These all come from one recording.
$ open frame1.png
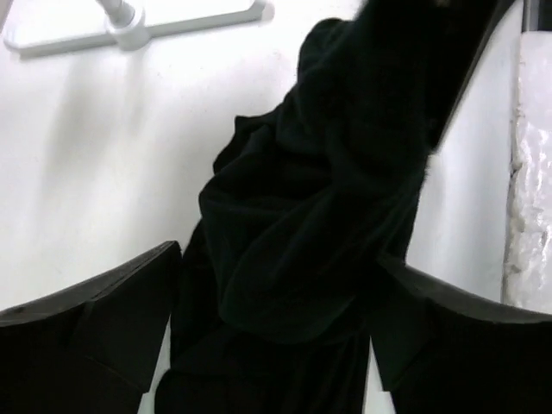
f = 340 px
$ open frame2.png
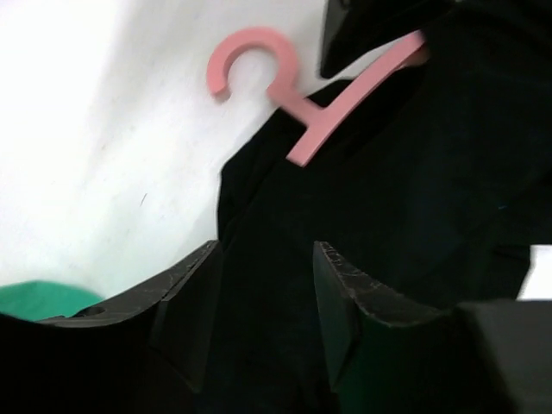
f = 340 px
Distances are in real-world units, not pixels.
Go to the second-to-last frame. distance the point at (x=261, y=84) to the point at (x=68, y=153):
26.3 cm
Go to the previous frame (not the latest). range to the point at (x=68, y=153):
43.0 cm
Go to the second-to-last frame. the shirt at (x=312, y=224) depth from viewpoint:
11.6 cm
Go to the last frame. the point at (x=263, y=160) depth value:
27.5 cm
